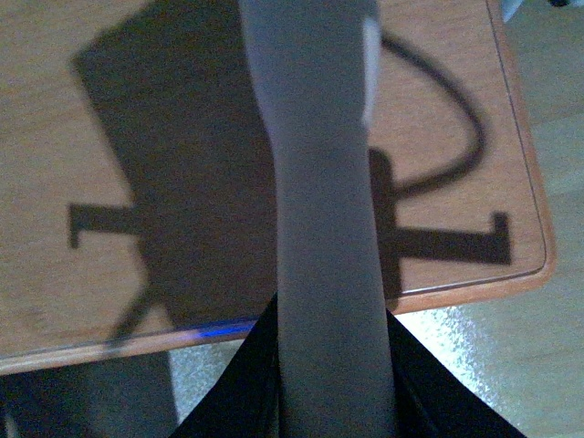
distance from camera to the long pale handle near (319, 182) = 8.1 centimetres
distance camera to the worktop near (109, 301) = 14.7 centimetres
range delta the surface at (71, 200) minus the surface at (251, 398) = 8.9 centimetres
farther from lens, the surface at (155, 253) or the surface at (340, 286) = the surface at (155, 253)
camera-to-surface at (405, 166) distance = 13.3 centimetres
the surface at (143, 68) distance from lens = 15.0 centimetres
